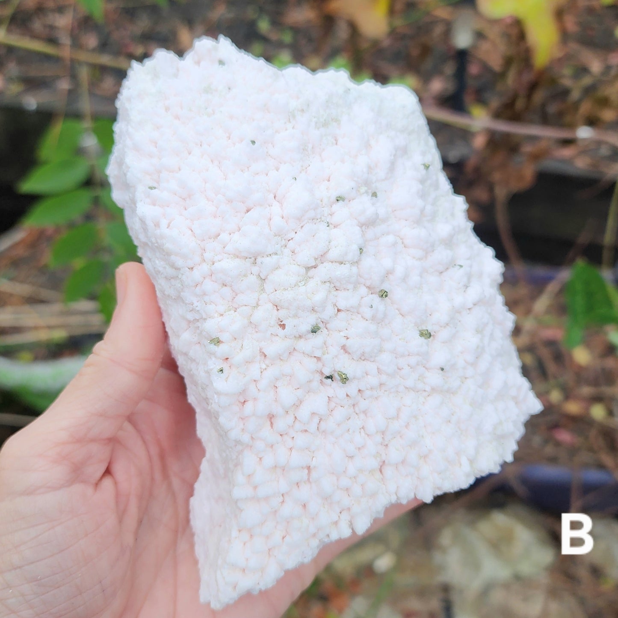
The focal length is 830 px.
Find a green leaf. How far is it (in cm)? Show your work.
Location: (55, 176)
Edges: (17, 188), (90, 167)
Size in pixels = sqrt((90 - 17)^2 + (188 - 167)^2) = 76 px
Physical size: about 4.5 cm
Distance from the camera = focal length * physical size / size in pixels = 830 * 4.5 / 76 = 49.1 cm
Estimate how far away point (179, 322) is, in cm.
39.0
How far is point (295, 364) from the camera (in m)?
0.38
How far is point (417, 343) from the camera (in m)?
0.39
